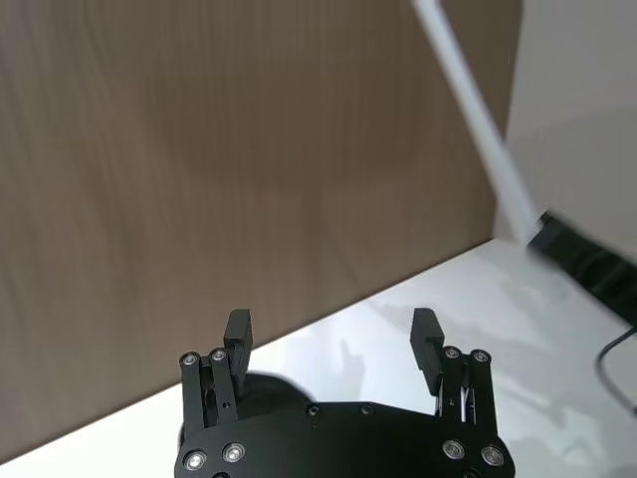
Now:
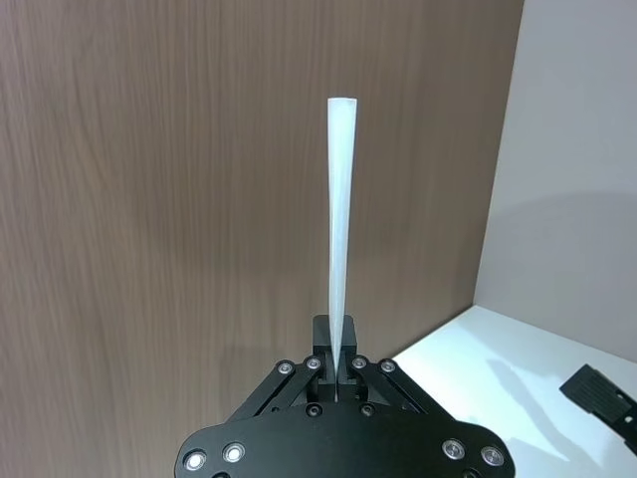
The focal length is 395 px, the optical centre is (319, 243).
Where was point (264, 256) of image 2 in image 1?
[261, 158]
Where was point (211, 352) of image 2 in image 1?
[217, 244]
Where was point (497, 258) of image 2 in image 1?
[515, 188]
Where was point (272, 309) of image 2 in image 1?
[273, 211]
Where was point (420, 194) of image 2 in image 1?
[422, 114]
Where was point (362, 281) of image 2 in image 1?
[365, 196]
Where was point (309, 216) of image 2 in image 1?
[303, 124]
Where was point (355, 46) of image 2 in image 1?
out of view
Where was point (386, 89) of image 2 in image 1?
out of view
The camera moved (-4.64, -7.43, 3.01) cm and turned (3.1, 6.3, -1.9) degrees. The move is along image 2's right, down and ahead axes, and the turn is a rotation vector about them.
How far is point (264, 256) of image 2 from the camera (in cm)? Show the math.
Match in image 1: (261, 158)
Lens distortion: small
With the camera's turn undone = (261, 158) rotated by (-3.1, -6.3, 1.9) degrees = (219, 176)
Disparity in y = 176 - 256 = -80 px
Pixels from centre = 176 - 243 = -67 px
Depth = (focal length * move down - pixels from centre * move ahead) / disparity = (395 * (-7.43) - (-67) * 3.01) / (-80) = (-2934.85 - (-201.67)) / (-80) = -2733.18 / (-80) = 34.2 cm
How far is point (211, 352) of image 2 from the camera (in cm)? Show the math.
Match in image 1: (217, 244)
Lens distortion: small
With the camera's turn undone = (217, 244) rotated by (-3.1, -6.3, 1.9) degrees = (169, 262)
Disparity in y = 262 - 352 = -90 px
Pixels from centre = 262 - 243 = 19 px
Depth = (focal length * move down - pixels from centre * move ahead) / disparity = (395 * (-7.43) - 19 * 3.01) / (-90) = (-2934.85 - 57.19) / (-90) = -2992.04 / (-90) = 33.2 cm
